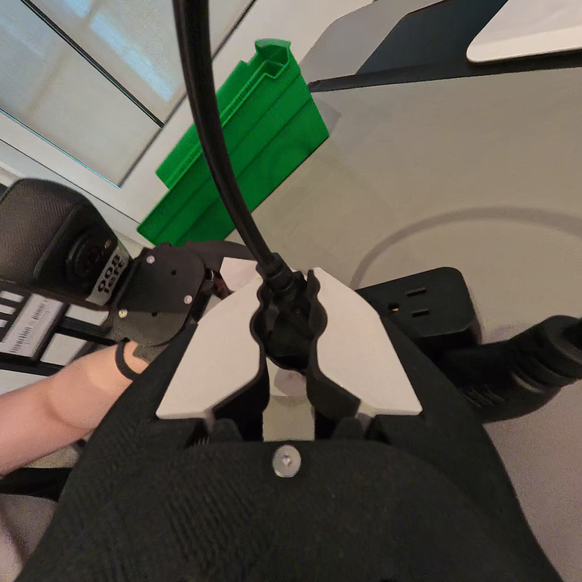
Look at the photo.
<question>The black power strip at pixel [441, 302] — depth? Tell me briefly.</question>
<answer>Estimated at 11.3 cm.</answer>
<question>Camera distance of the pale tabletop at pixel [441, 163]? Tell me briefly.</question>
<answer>The camera is 19.4 cm from the pale tabletop at pixel [441, 163].</answer>
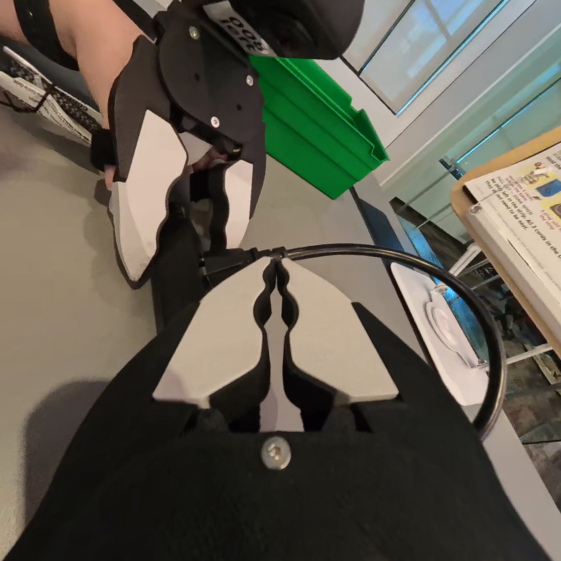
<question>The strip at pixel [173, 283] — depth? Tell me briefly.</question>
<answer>Estimated at 14.6 cm.</answer>
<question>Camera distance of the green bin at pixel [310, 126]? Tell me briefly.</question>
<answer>The camera is 34.0 cm from the green bin at pixel [310, 126].</answer>
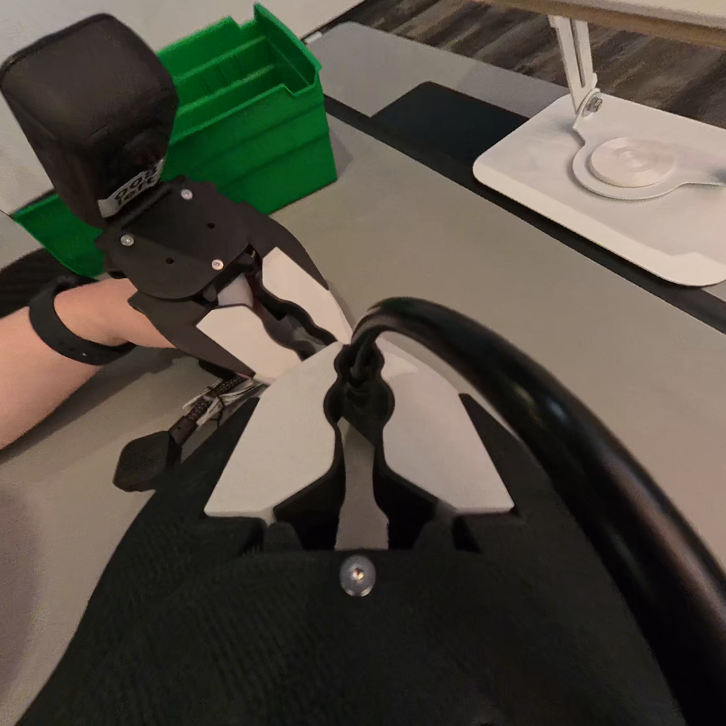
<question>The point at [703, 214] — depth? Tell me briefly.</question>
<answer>Estimated at 23.6 cm.</answer>
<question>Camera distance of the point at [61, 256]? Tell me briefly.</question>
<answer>The camera is 28.6 cm from the point at [61, 256].</answer>
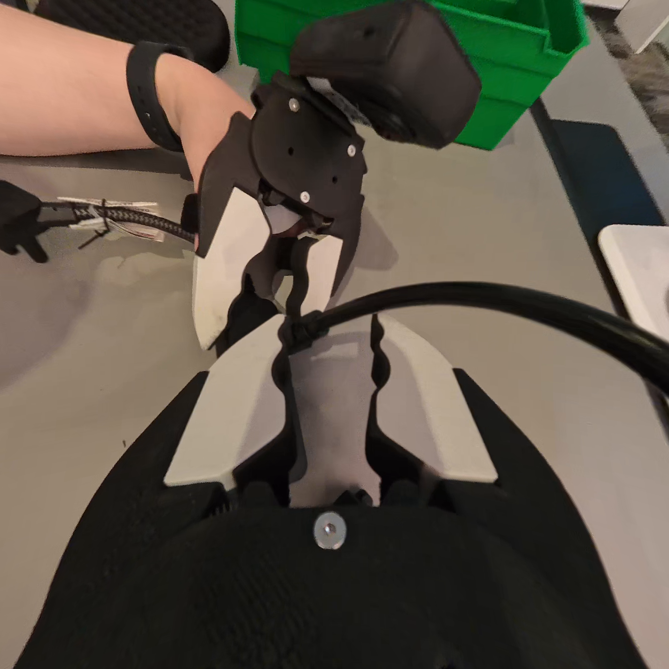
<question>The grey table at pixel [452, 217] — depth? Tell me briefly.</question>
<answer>Estimated at 28.4 cm.</answer>
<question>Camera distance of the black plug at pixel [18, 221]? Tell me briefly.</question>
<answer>The camera is 16.2 cm from the black plug at pixel [18, 221].</answer>
